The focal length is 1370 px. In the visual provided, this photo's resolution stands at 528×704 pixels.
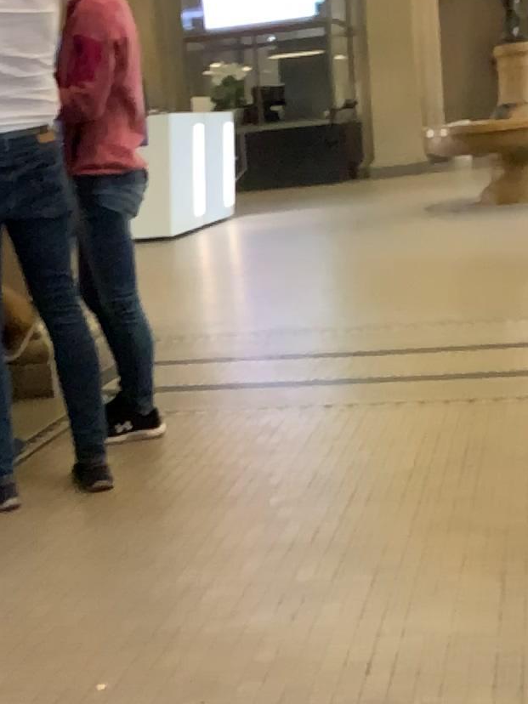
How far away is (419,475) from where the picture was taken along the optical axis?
3.63 metres

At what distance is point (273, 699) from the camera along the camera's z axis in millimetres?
2310

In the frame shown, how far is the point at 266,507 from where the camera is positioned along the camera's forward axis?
3.48 metres

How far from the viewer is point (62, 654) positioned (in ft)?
8.51

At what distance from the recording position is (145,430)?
4448 mm

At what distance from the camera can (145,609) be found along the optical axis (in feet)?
9.22

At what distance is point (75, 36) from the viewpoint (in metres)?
4.05

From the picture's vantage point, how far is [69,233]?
3870 mm

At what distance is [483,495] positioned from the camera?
341cm
